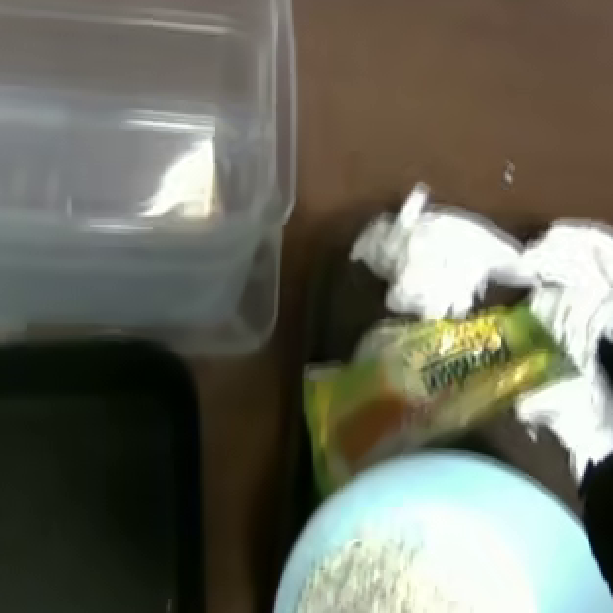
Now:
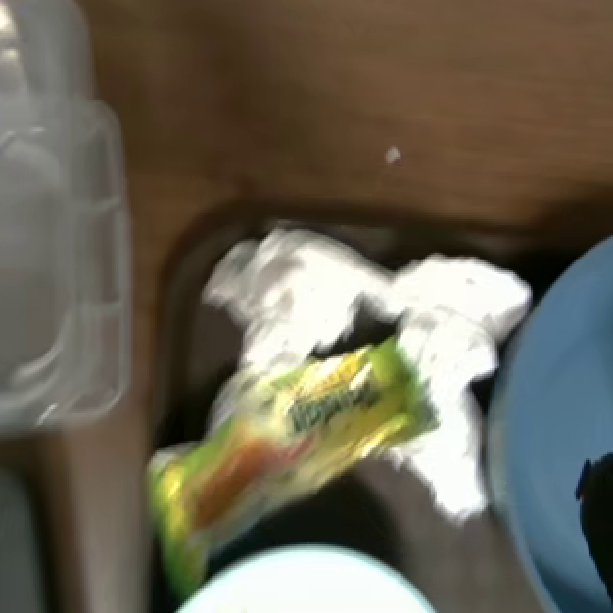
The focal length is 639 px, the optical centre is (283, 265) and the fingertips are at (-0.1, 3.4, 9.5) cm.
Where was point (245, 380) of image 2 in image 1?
[386, 333]
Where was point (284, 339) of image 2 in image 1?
[422, 295]
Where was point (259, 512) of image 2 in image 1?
[399, 454]
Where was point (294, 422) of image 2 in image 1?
[431, 378]
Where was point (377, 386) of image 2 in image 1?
[511, 346]
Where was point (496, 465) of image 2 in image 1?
out of view
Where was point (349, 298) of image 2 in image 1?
[482, 268]
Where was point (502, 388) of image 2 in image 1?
out of view
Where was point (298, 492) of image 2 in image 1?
[439, 433]
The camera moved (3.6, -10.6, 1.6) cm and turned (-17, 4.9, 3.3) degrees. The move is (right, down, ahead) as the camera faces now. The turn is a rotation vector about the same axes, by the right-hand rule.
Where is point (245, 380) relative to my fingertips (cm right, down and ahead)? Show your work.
In image 1: (386, 333)
Lens distortion: small
Corrected for the turn = (386, 333) rotated by (17, -4.9, -3.3) degrees = (329, 137)
Disparity in y = 137 − 380 = -243 px
Pixels from centre = 137 − 265 = -128 px
Depth = (focal length × move down − pixels from centre × move ahead) / disparity = (639 × (-10.6) − (-128) × 1.6) / (-243) = (-6773.4 − (-204.8)) / (-243) = -6568.6 / (-243) = 27.0 cm
Right of the camera = (x − centre x) × depth / focal length = (245 − 283) × 27.0 / 639 = -1.6 cm
Down from the camera = (y − centre y) × depth / focal length = (380 − 265) × 27.0 / 639 = 4.9 cm
From the fingertips = (right, down, depth) − fingertips = (-1.6, 4.9, 27.0) − (-0.1, 3.4, 9.5) = (-1.5, 1.5, 17.5) cm
Would the fingertips close on that exact spot? no
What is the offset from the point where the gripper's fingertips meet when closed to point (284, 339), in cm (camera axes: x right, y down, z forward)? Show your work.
In image 1: (422, 295)
Lens distortion: small
Corrected for the turn = (422, 295) rotated by (17, -4.9, -3.3) degrees = (365, 96)
Disparity in y = 96 − 339 = -243 px
Pixels from centre = 96 − 265 = -169 px
Depth = (focal length × move down − pixels from centre × move ahead) / disparity = (639 × (-10.6) − (-169) × 1.6) / (-243) = (-6773.4 − (-270.4)) / (-243) = -6503 / (-243) = 26.8 cm
Right of the camera = (x − centre x) × depth / focal length = (284 − 283) × 26.8 / 639 = 0.0 cm
Down from the camera = (y − centre y) × depth / focal length = (339 − 265) × 26.8 / 639 = 3.1 cm
From the fingertips = (right, down, depth) − fingertips = (0.0, 3.1, 26.8) − (-0.1, 3.4, 9.5) = (0.1, -0.3, 17.3) cm
Would the fingertips close on that exact spot? no
